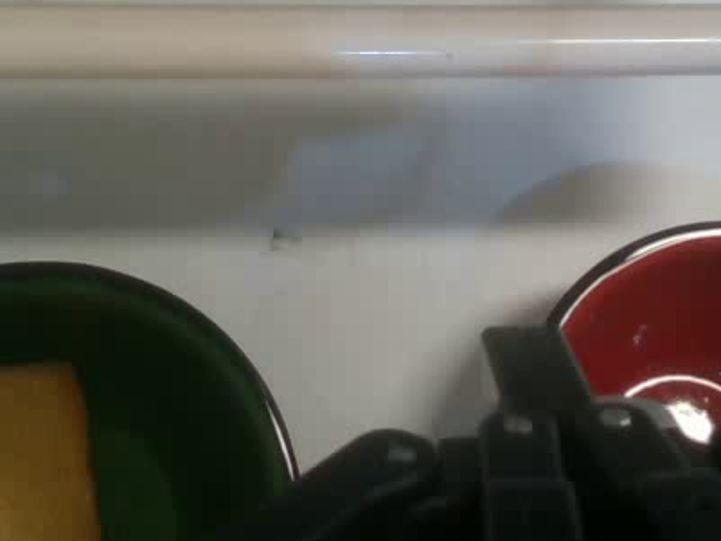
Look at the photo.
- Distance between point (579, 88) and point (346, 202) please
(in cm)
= 10.3
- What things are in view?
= Green bowl, red bowl, yellow-orange object, pale bar, black gripper
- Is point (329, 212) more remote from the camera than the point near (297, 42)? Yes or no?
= Yes
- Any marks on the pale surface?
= Yes, there is a small dark mark on it near the edge of a shadow.
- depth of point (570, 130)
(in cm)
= 41.6
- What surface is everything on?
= It looks like a plain white or pale grey surface.
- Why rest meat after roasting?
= So it keeps its juices
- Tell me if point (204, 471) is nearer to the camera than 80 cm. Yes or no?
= Yes
